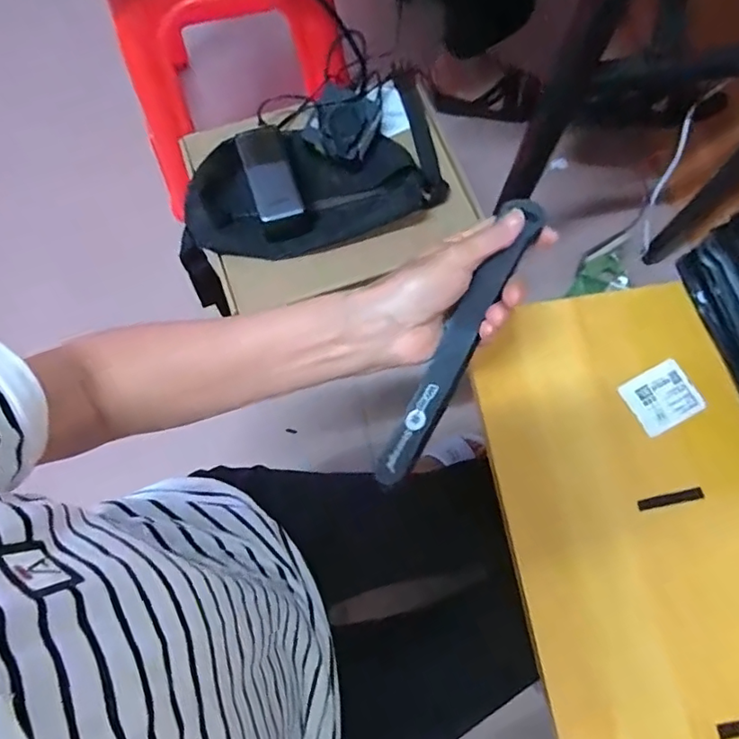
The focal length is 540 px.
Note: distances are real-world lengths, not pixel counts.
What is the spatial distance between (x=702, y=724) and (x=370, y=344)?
36.9 centimetres

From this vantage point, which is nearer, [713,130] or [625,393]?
[625,393]

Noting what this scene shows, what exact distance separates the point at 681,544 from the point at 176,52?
119.1cm

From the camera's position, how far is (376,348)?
317 millimetres

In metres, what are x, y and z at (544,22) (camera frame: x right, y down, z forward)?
(0.314, -0.624, 0.979)

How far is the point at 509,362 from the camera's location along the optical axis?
0.466 metres

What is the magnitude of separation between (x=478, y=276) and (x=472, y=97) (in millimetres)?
933

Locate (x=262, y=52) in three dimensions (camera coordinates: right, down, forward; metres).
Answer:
(-0.251, -0.740, 1.272)

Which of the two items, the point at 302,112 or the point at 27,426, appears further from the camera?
the point at 302,112

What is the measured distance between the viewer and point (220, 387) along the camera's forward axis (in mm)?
330

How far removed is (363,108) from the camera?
0.647 m

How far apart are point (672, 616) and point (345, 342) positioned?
358 millimetres

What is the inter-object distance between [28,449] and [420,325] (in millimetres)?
217

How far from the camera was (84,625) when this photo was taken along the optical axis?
8.21 inches

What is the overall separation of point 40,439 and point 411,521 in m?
0.384

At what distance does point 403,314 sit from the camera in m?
0.311

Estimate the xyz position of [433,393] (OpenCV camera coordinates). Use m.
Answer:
(0.039, 0.014, 0.329)

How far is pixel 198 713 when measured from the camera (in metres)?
0.249

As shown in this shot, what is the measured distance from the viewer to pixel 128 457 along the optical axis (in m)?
0.926

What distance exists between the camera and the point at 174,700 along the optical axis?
236 millimetres

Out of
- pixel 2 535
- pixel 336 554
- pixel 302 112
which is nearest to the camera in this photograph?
pixel 2 535

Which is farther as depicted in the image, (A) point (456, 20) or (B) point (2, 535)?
(A) point (456, 20)

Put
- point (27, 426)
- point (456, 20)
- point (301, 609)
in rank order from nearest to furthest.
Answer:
point (27, 426)
point (301, 609)
point (456, 20)
